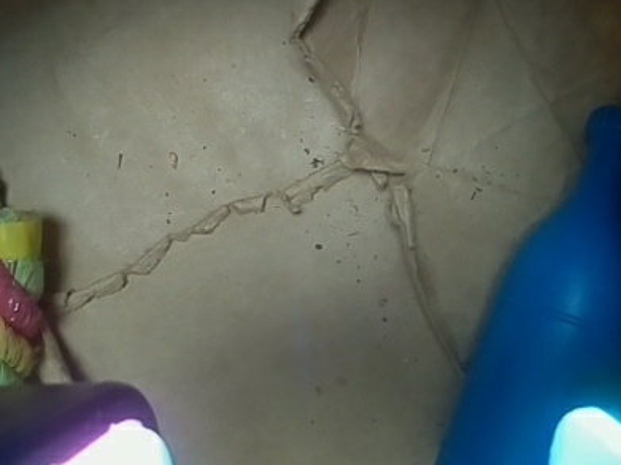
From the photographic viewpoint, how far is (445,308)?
157 millimetres

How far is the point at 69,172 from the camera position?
0.162m

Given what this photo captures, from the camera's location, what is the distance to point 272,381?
0.161 m

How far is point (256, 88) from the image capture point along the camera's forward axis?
161 millimetres

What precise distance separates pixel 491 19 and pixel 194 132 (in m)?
0.096

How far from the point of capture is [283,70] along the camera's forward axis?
160 millimetres

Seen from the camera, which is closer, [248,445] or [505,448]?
[505,448]

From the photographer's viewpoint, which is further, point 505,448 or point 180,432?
point 180,432

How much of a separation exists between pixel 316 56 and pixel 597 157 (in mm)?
84

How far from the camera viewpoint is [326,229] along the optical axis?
0.531 ft

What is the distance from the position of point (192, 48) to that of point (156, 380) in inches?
4.01

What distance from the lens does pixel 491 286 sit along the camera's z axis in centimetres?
15.6

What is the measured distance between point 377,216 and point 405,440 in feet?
0.227

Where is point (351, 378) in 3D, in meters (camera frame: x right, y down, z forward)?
(0.012, 0.045, 0.159)

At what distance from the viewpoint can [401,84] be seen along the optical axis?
0.156 metres

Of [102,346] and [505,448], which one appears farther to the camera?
[102,346]

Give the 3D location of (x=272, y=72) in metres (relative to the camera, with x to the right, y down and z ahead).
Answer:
(-0.012, -0.049, 0.160)

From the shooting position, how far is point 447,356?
157mm

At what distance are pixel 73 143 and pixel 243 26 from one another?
63 millimetres

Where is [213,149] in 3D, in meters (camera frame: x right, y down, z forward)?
(-0.030, -0.025, 0.163)

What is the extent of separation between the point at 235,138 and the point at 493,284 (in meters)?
0.090
